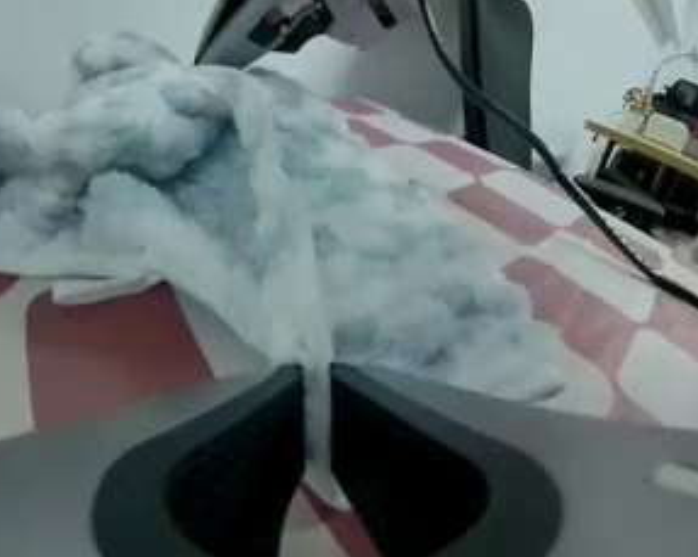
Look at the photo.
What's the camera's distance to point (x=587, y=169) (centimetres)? About 214.6 cm from the camera.
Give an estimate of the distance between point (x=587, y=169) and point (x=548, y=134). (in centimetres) Around 111.9 cm, point to point.
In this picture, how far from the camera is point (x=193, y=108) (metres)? 0.177 m.
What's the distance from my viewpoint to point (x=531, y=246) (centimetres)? Approximately 25.4 cm.
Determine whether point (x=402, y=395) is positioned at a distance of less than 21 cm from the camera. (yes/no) yes
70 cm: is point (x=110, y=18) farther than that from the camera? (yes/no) no
